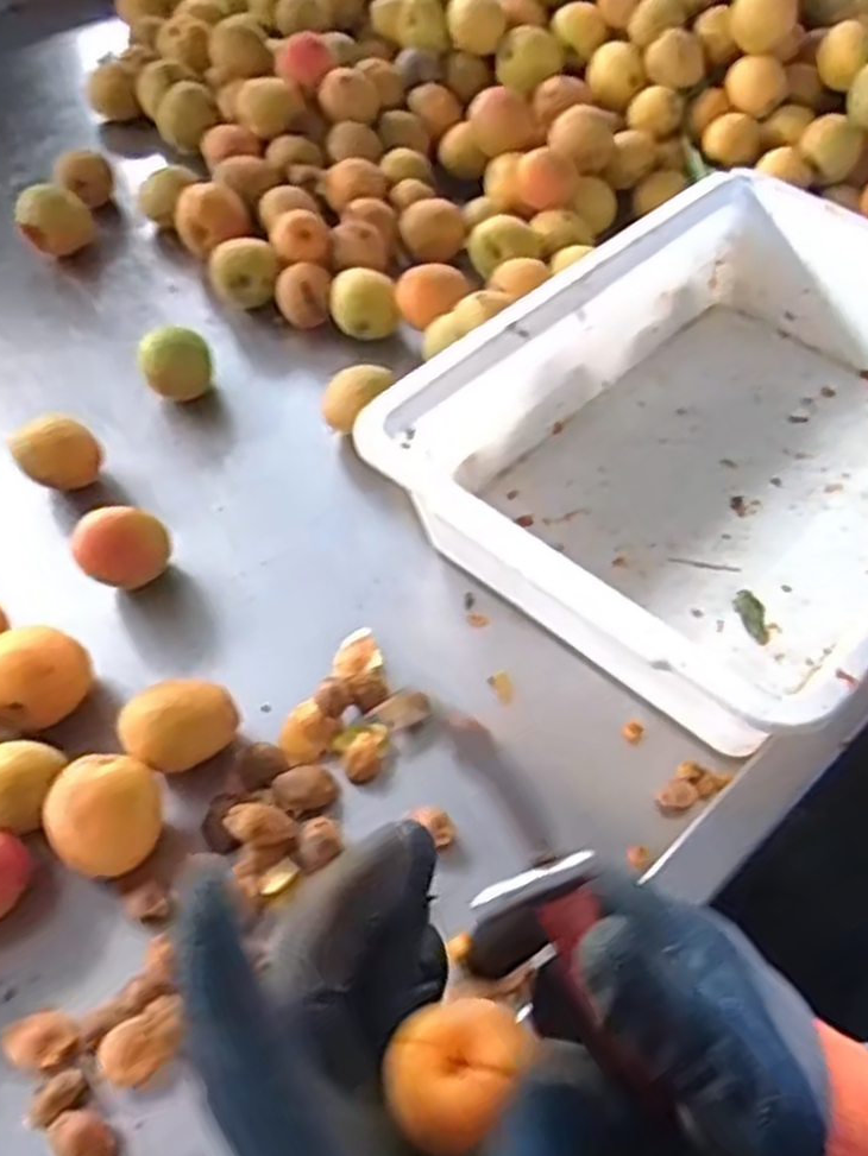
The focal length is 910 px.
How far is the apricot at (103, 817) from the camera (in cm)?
40.9
